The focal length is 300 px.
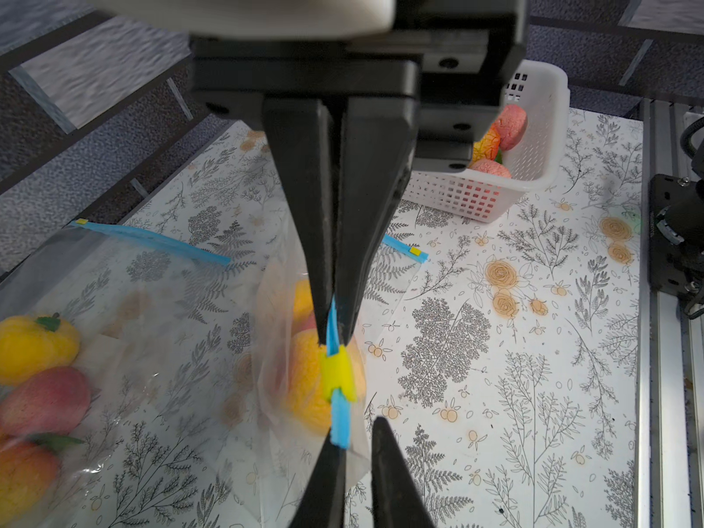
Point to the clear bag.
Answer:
(276, 310)

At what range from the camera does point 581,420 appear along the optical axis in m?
0.290

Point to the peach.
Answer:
(307, 370)

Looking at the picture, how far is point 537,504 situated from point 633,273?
284mm

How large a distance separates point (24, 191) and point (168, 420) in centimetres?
35.0

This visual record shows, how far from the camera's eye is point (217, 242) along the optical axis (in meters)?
0.441

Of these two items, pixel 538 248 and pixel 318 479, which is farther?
pixel 538 248

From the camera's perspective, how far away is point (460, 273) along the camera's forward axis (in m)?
0.384

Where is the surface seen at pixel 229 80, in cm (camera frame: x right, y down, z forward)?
(-3.5, -5.0, 8.6)

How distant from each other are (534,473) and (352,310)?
0.949 ft

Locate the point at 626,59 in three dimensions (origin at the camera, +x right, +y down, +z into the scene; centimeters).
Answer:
(48.7, -34.0, 51.7)

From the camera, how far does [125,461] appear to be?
302 mm

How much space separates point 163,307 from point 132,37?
15.09 inches

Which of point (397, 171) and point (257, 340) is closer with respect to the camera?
point (397, 171)

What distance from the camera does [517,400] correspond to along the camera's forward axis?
0.995 feet

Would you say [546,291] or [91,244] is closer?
[546,291]

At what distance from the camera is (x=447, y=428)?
29.5 centimetres

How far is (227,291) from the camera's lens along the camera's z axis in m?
0.396

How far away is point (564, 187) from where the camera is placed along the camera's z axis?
0.445 m
